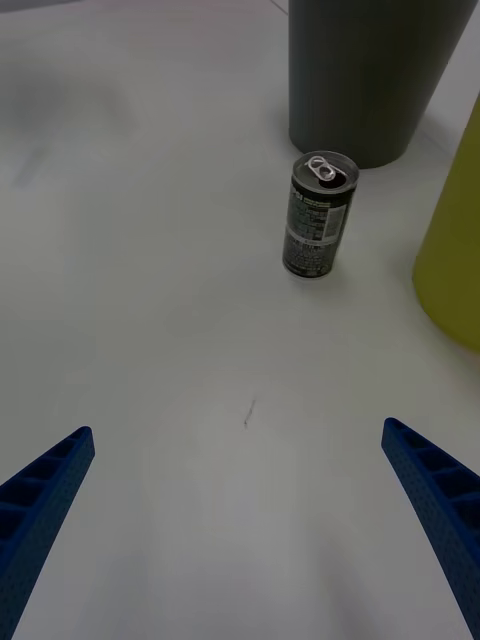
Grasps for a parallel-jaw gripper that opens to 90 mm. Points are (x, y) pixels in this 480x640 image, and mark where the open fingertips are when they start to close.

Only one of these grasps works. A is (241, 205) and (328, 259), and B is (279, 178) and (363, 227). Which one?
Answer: B

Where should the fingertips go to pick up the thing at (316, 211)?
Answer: [[275, 193], [362, 210]]

